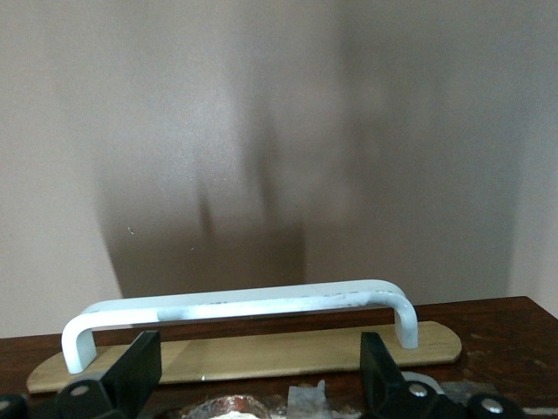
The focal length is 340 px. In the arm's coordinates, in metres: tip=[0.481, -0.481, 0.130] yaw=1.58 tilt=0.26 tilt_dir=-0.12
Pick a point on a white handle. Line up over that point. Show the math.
White handle: at (236, 307)
Going straight down, the gripper lands at: (260, 341)
Error right in the picture ≈ -0.009 m
Error up in the picture ≈ 0.025 m
Picture right, in the arm's axes = (cos(yaw), sin(yaw)) = (cos(1.58), sin(1.58)) = (-0.009, 1.000)
Picture up, in the arm's axes = (-sin(yaw), cos(yaw)) = (-1.000, -0.009)
Move = error right * picture right + error up * picture up = -0.009 * (-0.009, 1.000) + 0.025 * (-1.000, -0.009) = (-0.025, -0.009) m
New position = tip + move = (0.481, -0.481) + (-0.025, -0.009) = (0.456, -0.490) m
Distance to move = sqrt((-0.025)^2 + (-0.009)^2) = 0.027 m
Lined up before moving (within 0.02 m)? 0.027 >= 0.02, so no
